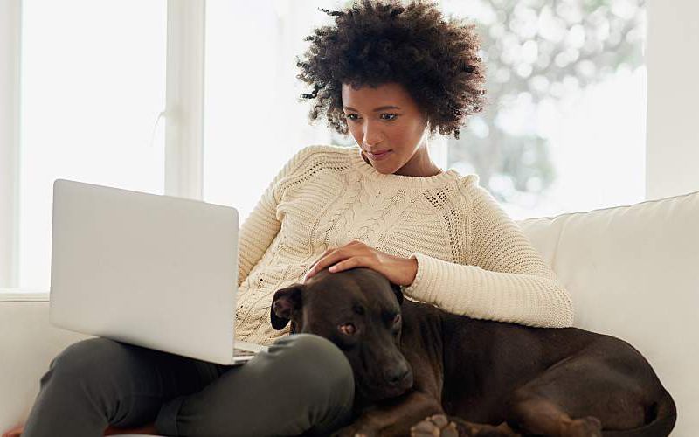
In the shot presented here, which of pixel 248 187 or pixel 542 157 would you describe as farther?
pixel 248 187

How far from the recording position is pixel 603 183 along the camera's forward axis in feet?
10.5

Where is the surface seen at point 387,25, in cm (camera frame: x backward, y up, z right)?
(-238, 51, 10)

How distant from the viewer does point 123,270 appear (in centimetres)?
156

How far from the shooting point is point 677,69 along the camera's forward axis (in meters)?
2.59

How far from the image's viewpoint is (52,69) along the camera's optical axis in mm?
3607

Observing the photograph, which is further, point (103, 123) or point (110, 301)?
point (103, 123)

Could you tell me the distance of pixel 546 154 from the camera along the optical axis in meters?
3.38

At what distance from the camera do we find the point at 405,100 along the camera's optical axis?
7.69 ft

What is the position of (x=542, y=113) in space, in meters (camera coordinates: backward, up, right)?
(-3.37, 0.40, 0.72)

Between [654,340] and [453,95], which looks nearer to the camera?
[654,340]

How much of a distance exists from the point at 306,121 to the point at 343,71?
188cm

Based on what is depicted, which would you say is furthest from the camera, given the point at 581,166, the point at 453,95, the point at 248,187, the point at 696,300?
the point at 248,187

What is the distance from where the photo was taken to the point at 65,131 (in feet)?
11.9

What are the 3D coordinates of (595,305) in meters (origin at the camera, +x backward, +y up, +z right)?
(-2.10, -0.20, 0.58)

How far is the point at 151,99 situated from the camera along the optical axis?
3.77 meters

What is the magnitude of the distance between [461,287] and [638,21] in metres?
1.58

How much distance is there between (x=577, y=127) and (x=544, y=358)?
1555 mm

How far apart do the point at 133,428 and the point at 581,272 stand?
3.68ft

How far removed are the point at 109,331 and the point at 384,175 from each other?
0.98 m

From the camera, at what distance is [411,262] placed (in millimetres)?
1959

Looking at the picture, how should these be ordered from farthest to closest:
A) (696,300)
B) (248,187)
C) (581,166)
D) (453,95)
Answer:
(248,187)
(581,166)
(453,95)
(696,300)

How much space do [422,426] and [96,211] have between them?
2.25ft
